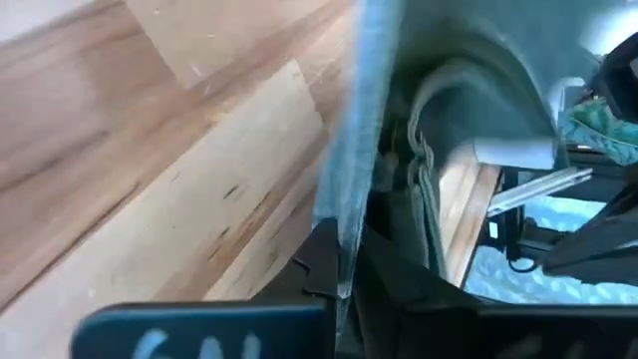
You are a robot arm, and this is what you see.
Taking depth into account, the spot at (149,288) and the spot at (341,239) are 6.0 centimetres apart.
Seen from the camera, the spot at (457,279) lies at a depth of 38.5 centimetres.
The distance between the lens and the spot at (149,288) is 9.7 centimetres.
